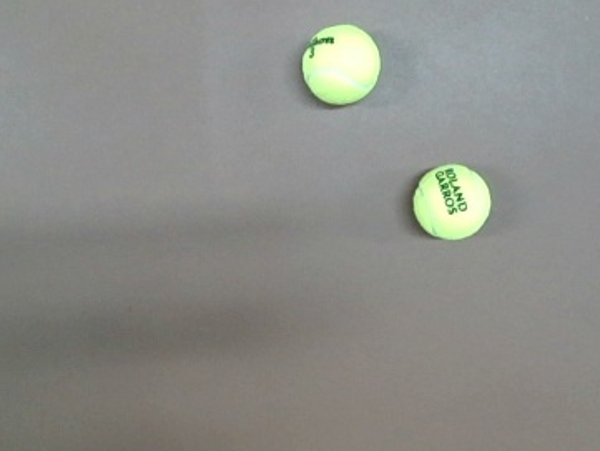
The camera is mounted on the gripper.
The depth of the spot at pixel (555, 317) is 62 cm.
The camera depth at the spot at pixel (157, 64) is 60 cm.
The camera depth at the spot at pixel (77, 34) is 60 cm.
